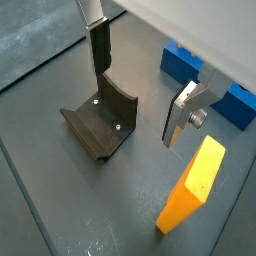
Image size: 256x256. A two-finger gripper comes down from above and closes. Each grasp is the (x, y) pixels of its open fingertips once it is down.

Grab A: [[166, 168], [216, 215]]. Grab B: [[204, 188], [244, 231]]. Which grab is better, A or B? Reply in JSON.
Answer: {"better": "A", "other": "finger_hits_object"}

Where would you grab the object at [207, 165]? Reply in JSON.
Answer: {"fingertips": [[176, 165], [212, 198]]}

